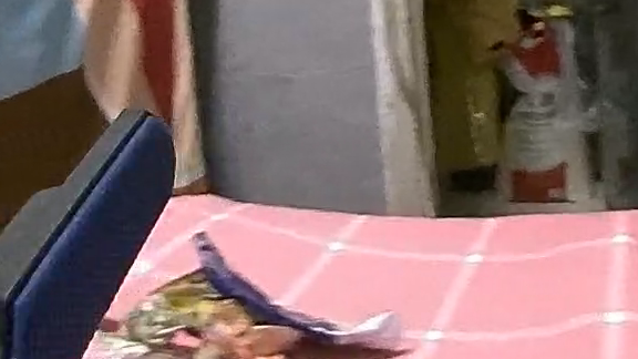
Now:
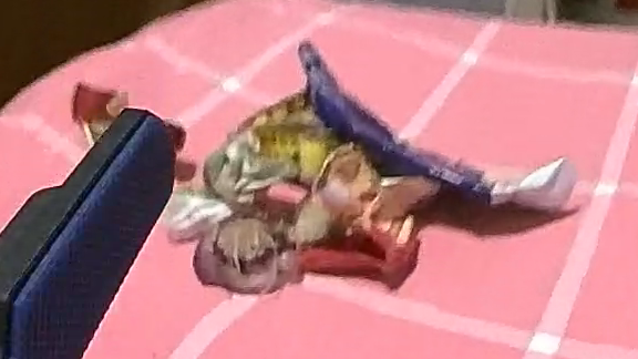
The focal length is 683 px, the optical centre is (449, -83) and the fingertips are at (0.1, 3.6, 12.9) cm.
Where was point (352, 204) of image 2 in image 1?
[233, 339]
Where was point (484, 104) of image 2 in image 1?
[344, 280]
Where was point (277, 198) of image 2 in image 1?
[180, 344]
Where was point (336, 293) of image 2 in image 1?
out of view
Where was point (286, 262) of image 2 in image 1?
out of view
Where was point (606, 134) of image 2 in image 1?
[439, 297]
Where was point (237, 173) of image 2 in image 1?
[151, 322]
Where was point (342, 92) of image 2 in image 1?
[228, 268]
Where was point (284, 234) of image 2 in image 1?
out of view
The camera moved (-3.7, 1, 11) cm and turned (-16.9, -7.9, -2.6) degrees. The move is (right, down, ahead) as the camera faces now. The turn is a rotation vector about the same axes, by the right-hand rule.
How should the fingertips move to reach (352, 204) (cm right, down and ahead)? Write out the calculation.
Same point in image 1: (233, 339)
Lens distortion: too large to triangulate
Depth by eye ≈ 22.5 cm
Right of the camera ≈ -3.4 cm
Down from the camera ≈ 10.2 cm
Offset = (right, down, depth) - fingertips = (-3.4, 10.2, 22.5) - (0.1, 3.6, 12.9) = (-3.5, 6.6, 9.6) cm
If I closed now, would that point be between the fingertips? no
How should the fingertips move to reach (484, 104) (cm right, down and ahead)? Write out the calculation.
Same point in image 1: (344, 280)
Lens distortion: too large to triangulate
Depth by eye ≈ 36.7 cm
Right of the camera ≈ 1.9 cm
Down from the camera ≈ 10.3 cm
Offset = (right, down, depth) - fingertips = (1.9, 10.3, 36.7) - (0.1, 3.6, 12.9) = (1.8, 6.7, 23.8) cm
If I closed now, would that point be between the fingertips? no
